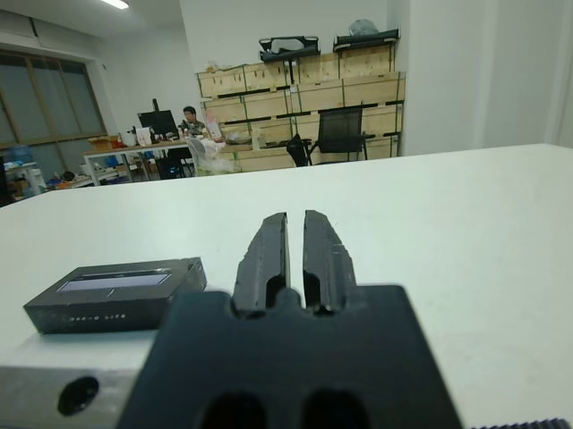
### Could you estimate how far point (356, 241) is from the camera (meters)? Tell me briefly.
It's roughly 0.27 meters from the lens.

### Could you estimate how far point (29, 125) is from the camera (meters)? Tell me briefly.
3.66 meters from the camera.

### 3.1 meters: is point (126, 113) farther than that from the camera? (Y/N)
Y

